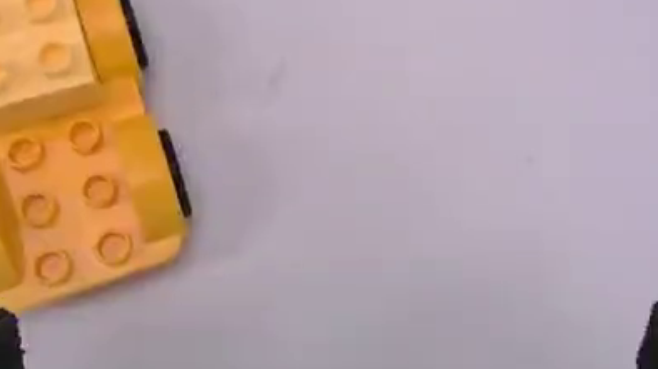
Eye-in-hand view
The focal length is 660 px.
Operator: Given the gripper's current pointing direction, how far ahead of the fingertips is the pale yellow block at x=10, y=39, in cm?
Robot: 8.9 centimeters
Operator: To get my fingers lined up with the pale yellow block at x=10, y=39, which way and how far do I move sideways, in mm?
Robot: Left: 84 millimeters
